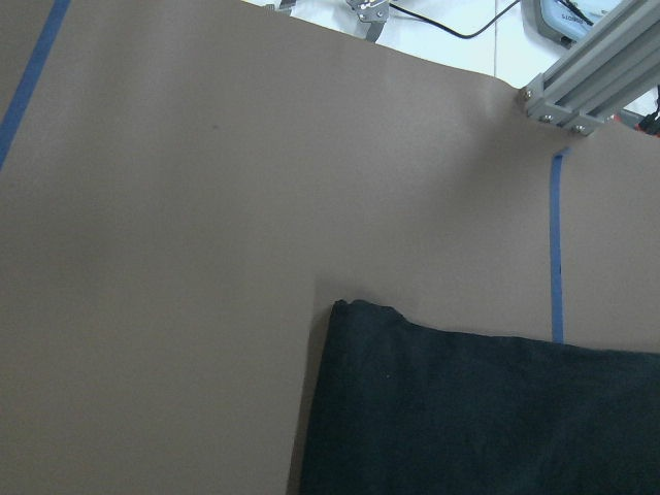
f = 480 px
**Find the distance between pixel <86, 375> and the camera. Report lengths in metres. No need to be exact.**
0.27 m

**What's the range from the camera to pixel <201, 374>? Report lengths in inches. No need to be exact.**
11 in

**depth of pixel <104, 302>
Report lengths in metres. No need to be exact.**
0.28 m

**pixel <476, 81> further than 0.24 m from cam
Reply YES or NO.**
YES

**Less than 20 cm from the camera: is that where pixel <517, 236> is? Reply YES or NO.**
NO

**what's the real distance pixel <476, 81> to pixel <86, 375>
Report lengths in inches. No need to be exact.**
14 in

